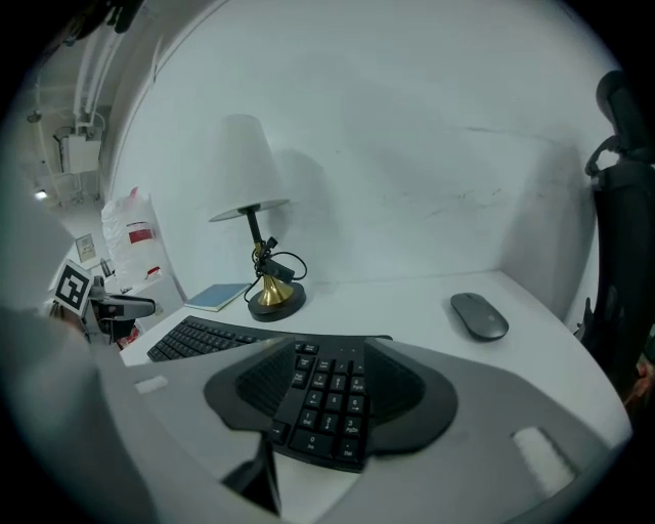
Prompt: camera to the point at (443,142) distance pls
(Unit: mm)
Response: 211

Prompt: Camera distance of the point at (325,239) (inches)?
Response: 13.5

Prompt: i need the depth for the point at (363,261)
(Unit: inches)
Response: 13.1

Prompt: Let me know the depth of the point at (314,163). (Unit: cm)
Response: 29.3

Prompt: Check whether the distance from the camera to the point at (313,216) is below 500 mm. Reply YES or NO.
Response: YES

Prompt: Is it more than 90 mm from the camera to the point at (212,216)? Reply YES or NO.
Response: YES

